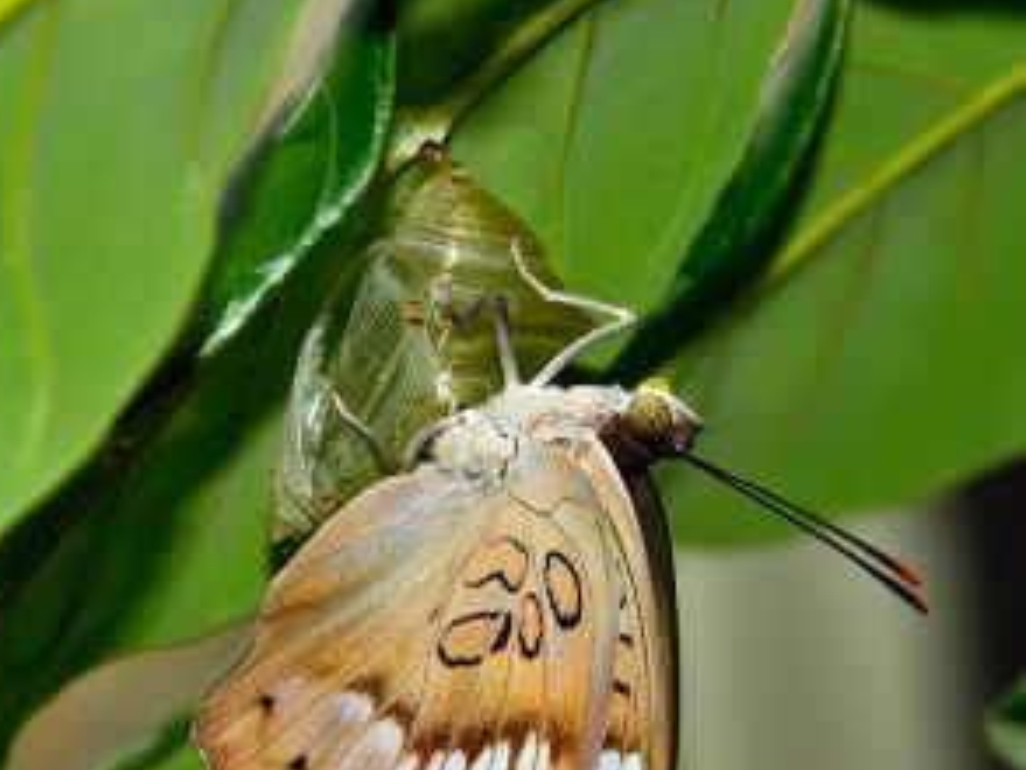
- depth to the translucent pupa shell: 23.1 centimeters
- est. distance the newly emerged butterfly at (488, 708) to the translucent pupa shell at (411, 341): 2.1 centimeters
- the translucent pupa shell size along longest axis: 2.1 centimeters
